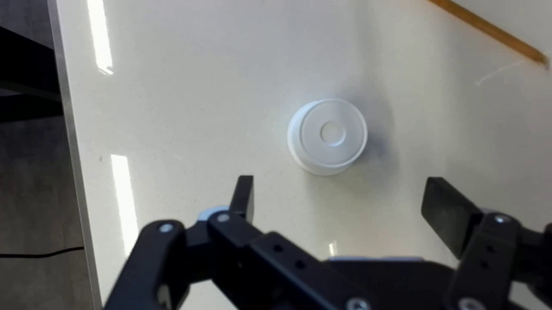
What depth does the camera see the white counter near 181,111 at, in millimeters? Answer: 219 millimeters
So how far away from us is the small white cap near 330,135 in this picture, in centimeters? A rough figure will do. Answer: 17 centimeters
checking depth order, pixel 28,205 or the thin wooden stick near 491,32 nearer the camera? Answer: The thin wooden stick near 491,32
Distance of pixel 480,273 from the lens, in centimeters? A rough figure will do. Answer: 8 centimeters
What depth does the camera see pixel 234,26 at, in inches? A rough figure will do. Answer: 9 inches
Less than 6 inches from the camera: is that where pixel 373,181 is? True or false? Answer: False
